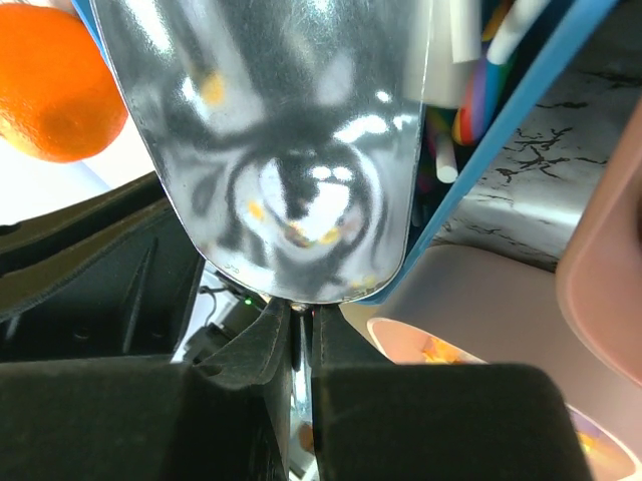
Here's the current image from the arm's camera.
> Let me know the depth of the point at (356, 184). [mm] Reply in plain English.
Along the camera's viewing axis, the point at (356, 184) is 86 millimeters out.
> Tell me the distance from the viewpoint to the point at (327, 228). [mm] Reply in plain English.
The point at (327, 228) sits 95 millimeters from the camera.
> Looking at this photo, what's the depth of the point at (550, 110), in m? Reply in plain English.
The point at (550, 110) appears at a camera distance of 0.091 meters.
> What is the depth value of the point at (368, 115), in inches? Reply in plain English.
In camera coordinates, the point at (368, 115) has a depth of 3.0 inches.
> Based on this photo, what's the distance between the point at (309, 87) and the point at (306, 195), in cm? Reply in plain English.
From the point at (309, 87) to the point at (306, 195) it is 2.4 centimeters.
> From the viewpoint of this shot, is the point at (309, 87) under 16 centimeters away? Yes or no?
Yes.
